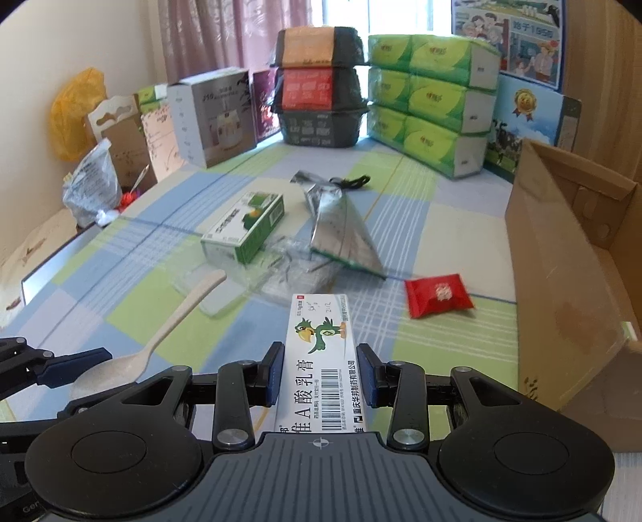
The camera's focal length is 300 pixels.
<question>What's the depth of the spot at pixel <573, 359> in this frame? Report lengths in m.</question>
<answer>Around 0.126 metres</answer>
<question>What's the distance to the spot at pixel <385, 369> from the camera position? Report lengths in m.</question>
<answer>Around 0.100 metres</answer>
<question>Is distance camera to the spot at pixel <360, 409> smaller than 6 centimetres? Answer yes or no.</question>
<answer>No</answer>
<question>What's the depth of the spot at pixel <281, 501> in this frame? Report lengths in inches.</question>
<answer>Around 1.6 inches</answer>
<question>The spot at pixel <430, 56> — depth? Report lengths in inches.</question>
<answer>Around 14.9 inches</answer>
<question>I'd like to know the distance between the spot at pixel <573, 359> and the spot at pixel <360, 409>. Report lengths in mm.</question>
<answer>Around 134 millimetres</answer>
